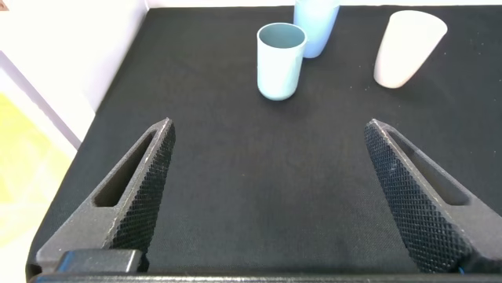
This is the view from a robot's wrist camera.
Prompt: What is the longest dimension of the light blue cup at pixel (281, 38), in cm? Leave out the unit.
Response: 11.4

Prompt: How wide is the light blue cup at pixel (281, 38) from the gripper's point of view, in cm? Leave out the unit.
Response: 6.4

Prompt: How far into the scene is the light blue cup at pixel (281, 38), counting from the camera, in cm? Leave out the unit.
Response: 39.0

